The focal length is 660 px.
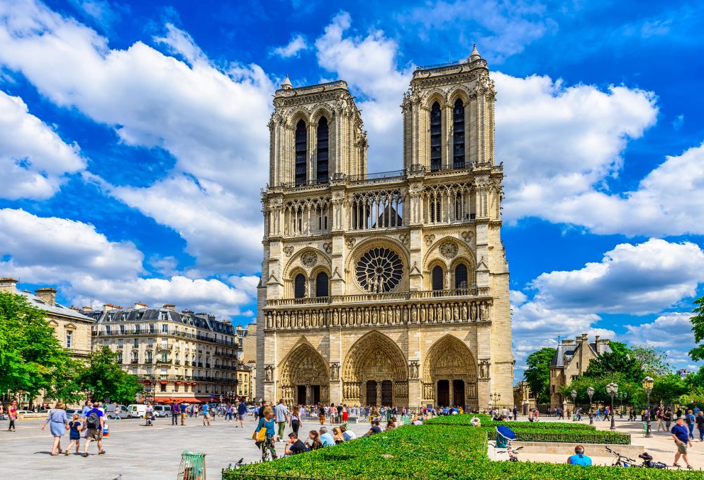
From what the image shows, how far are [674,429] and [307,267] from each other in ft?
128

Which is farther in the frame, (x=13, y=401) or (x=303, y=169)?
(x=303, y=169)

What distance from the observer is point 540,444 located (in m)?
21.8

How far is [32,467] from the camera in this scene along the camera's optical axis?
1472 centimetres

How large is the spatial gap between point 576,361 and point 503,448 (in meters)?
52.4

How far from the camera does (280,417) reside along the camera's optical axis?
2121 centimetres

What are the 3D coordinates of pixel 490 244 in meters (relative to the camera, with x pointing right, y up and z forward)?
(10.49, -0.32, 49.79)

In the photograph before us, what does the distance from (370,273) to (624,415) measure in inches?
891

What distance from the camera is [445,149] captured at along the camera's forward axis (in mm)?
52937

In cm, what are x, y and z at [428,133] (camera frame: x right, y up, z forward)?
(622, 864, 5356)

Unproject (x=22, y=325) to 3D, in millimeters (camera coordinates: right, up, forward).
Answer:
(-19386, -5000, 38958)

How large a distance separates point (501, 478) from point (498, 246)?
41.8 meters

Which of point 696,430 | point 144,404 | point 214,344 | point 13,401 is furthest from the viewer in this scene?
point 214,344

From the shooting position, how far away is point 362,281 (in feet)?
174

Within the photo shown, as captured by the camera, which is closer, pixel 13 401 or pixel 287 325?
pixel 13 401

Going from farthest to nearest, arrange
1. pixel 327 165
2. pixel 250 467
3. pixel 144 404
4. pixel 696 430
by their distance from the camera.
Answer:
pixel 327 165
pixel 144 404
pixel 696 430
pixel 250 467

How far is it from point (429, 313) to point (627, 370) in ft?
65.4

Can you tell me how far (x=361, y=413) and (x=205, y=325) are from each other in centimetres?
2987

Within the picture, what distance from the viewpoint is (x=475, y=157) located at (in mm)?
51492

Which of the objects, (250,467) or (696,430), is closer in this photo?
(250,467)

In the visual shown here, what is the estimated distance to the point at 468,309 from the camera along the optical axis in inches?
1896

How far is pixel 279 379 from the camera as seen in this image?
171ft

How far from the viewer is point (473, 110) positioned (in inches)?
2064
